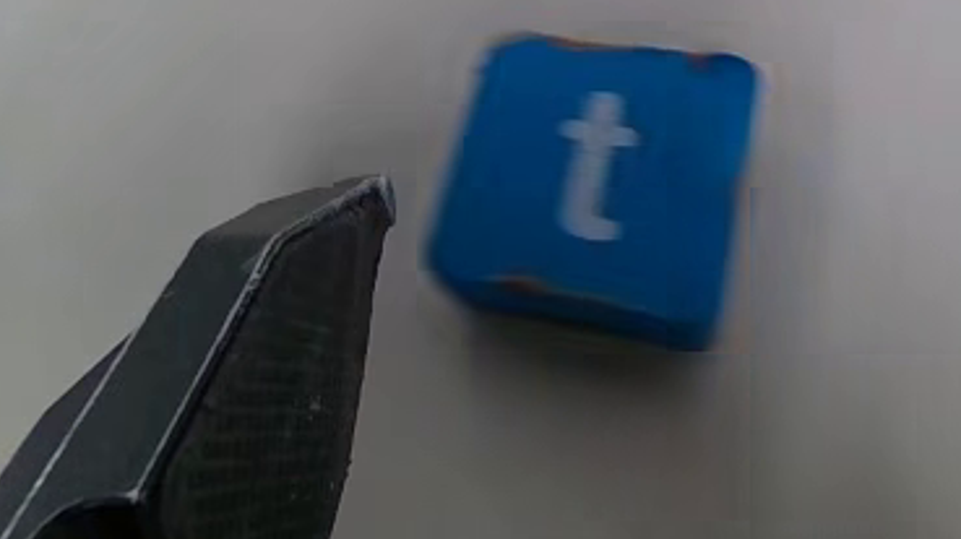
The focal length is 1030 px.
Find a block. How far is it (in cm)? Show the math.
Position in the image: (592, 191)
Opposite edges: (456, 152), (735, 207)
Apparent size = √((735 − 456)² + (207 − 152)²) = 284 px
Real size ≈ 2.8 cm
Depth = focal length × real size ÷ apparent size = 1030 × 2.8 ÷ 284 = 10.2 cm
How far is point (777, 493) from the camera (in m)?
0.099
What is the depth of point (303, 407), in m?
0.077
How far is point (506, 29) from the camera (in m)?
0.126
